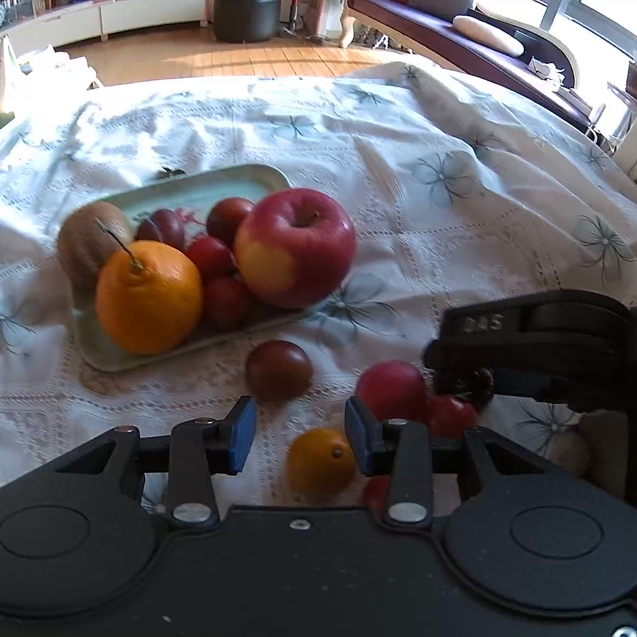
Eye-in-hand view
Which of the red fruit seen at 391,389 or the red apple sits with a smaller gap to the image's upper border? the red apple
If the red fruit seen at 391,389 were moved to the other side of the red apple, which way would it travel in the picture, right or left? left
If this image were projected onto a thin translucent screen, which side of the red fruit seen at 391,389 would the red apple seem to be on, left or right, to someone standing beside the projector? left
